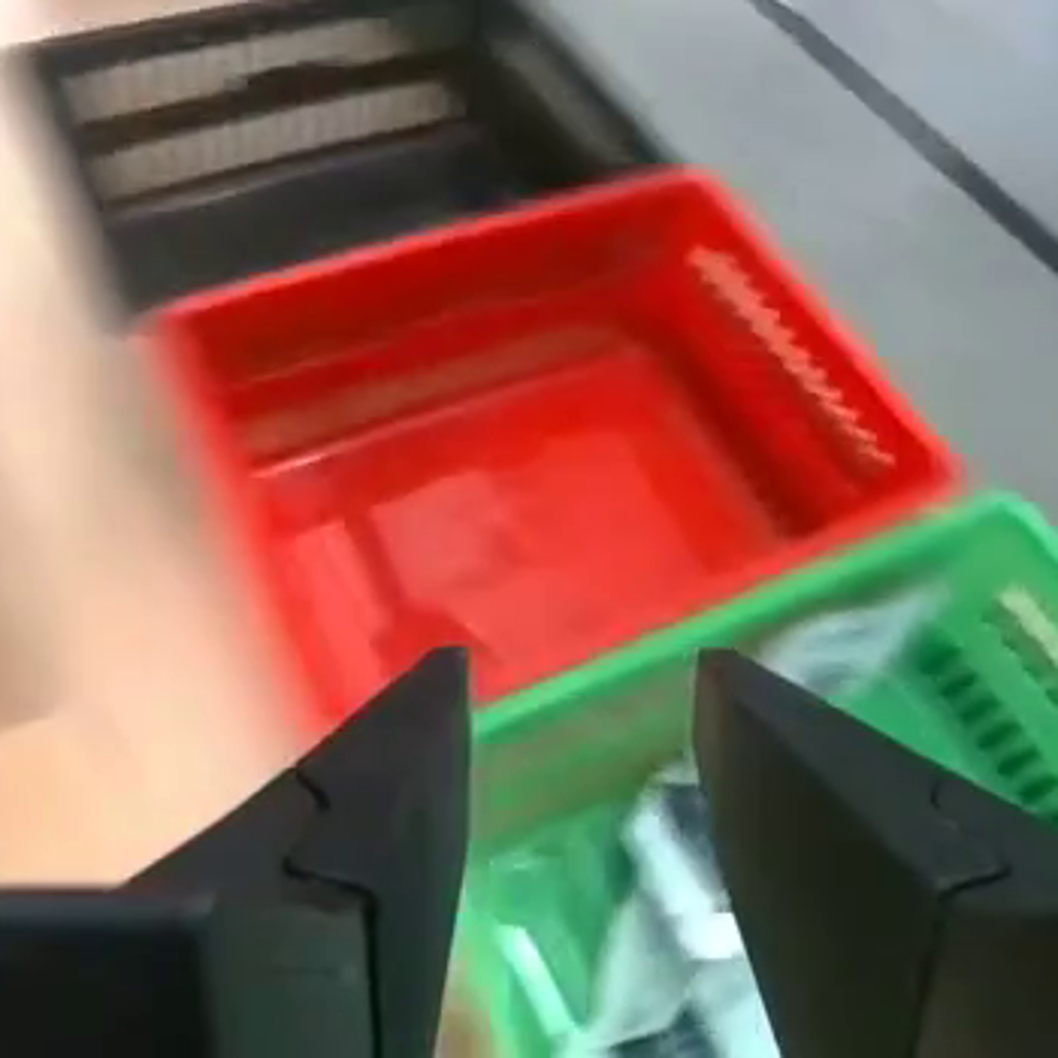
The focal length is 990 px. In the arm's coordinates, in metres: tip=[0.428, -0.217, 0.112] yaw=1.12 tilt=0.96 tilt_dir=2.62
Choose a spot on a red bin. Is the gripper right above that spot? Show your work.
Red bin: pixel (536, 451)
Spot straight below the gripper: (482, 923)
Gap right in the picture ≈ 0.014 m
Gap up in the picture ≈ 0.125 m
Picture right, in the arm's axes = (cos(yaw), sin(yaw)) = (cos(1.12), sin(1.12)) = (0.436, 0.900)
Picture up, in the arm's axes = (-sin(yaw), cos(yaw)) = (-0.900, 0.436)
Move = gap right × picture right + gap up × picture up = 0.014 × (0.436, 0.900) + 0.125 × (-0.900, 0.436) = (-0.106, 0.067) m
Target = tip + move = (0.428, -0.217) + (-0.106, 0.067) = (0.322, -0.150) m
Length of the move = √((-0.106)² + 0.067²) = 0.125 m
Lined up (within 0.02 m)? 0.125 ≥ 0.02, so no
